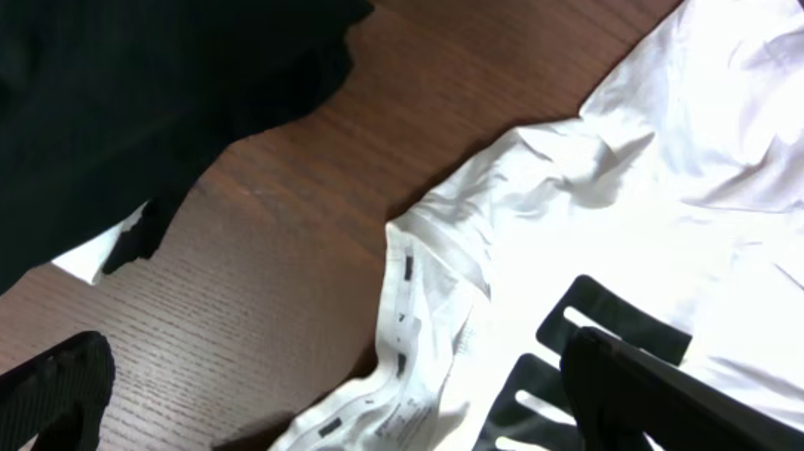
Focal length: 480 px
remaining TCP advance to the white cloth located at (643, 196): 7.5 inches
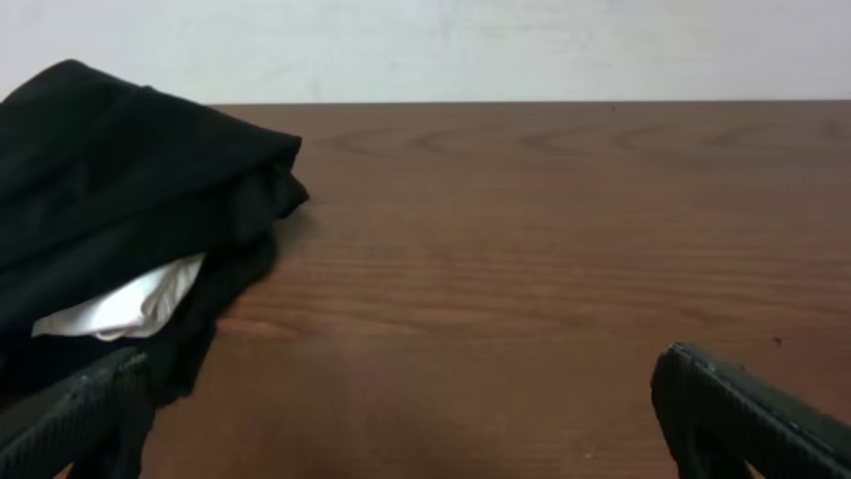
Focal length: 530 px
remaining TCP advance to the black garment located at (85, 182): 7.1 inches
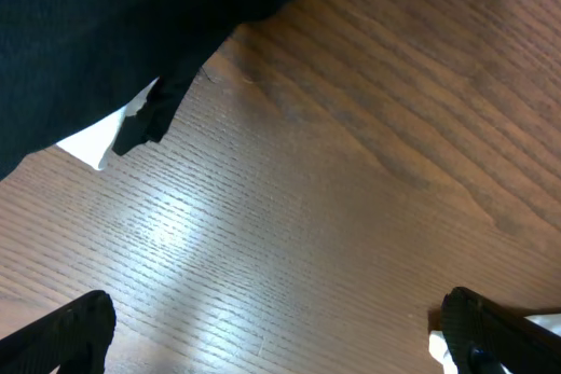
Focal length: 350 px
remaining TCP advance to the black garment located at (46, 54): 1.3 inches
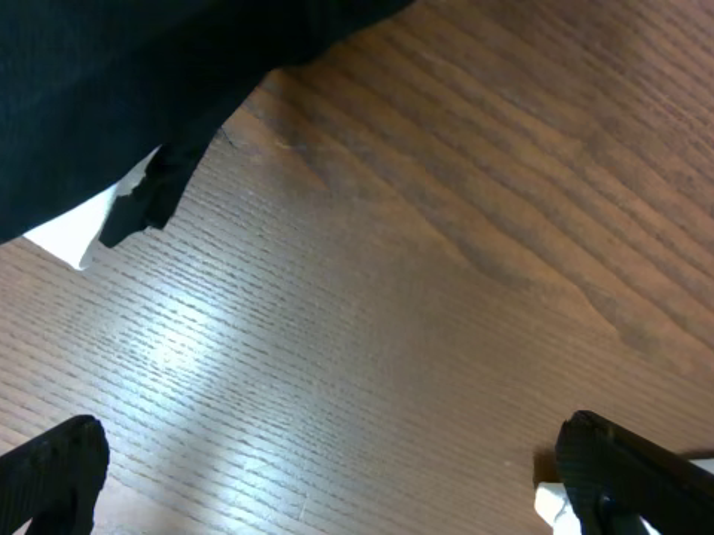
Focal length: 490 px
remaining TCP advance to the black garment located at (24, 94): 1.5 inches
